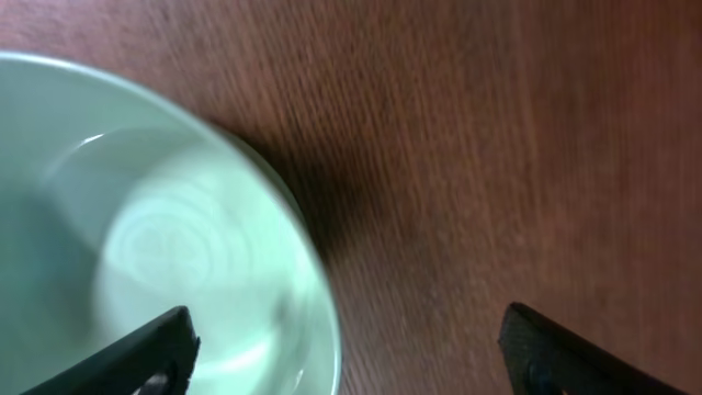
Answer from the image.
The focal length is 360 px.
[request] Tell me whether the white bowl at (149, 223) is left or right of the end effector. Use a full sentence.
[reply] To reach the white bowl, the hand has to go left.
[request] how far forward along the gripper's pointing direction is the white bowl relative to the finger tips
Use a full sentence.
[reply] For the fingertips to be even with the white bowl, the arm must advance 3.2 centimeters.
[request] In the wrist image, what vertical offset does the white bowl have from the end effector's pointing axis? Use a full sentence.
[reply] The end-effector-frame vertical offset from the gripper line to the white bowl comes out to 1.3 centimeters up.
